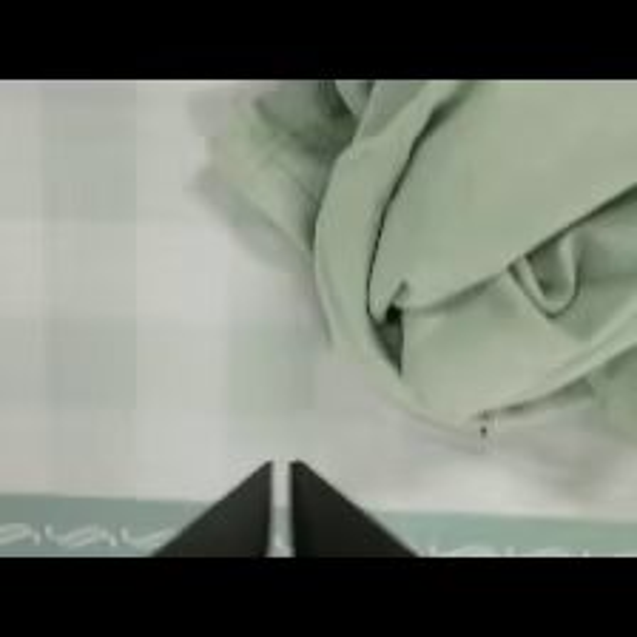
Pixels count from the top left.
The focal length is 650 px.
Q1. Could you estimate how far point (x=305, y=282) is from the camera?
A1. Looks like 29.4 cm.

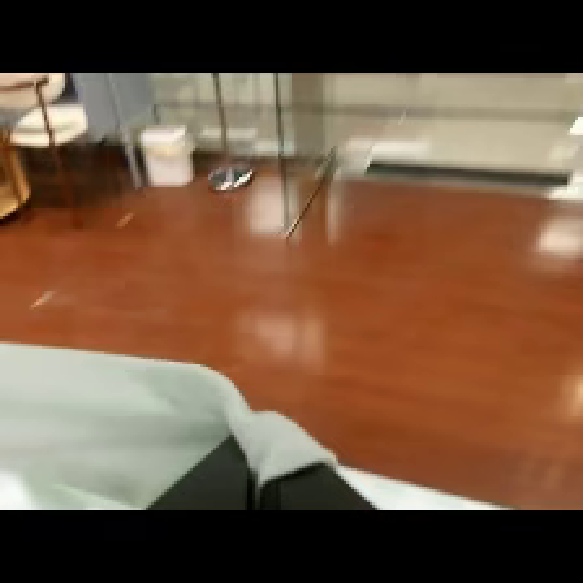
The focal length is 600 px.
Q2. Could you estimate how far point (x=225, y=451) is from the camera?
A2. Looks like 16.6 cm.

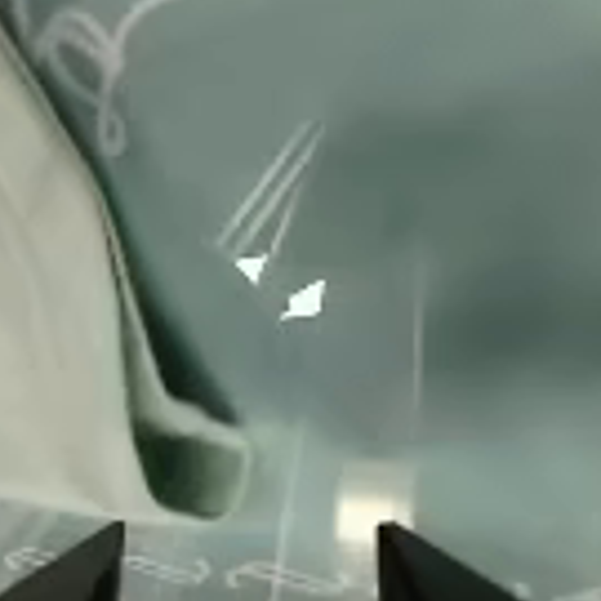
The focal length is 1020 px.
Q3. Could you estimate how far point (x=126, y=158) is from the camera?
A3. Looks like 16.6 cm.

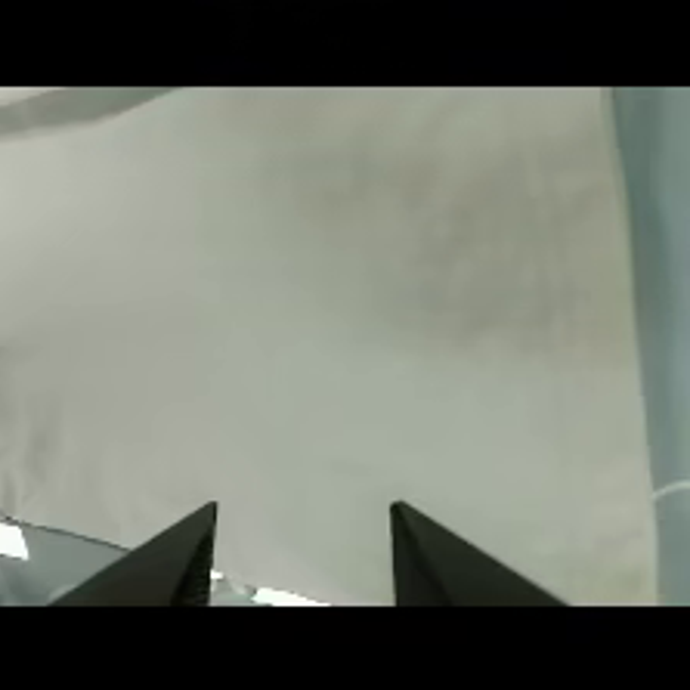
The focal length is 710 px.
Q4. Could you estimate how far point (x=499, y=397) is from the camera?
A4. Looks like 22.1 cm.

